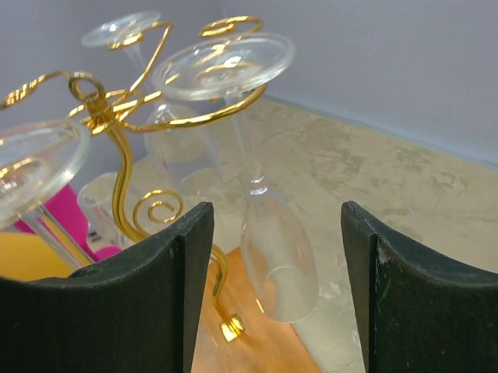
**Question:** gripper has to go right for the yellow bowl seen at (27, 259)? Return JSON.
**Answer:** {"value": false}

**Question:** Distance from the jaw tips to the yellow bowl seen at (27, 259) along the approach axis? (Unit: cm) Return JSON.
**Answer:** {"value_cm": 2.1}

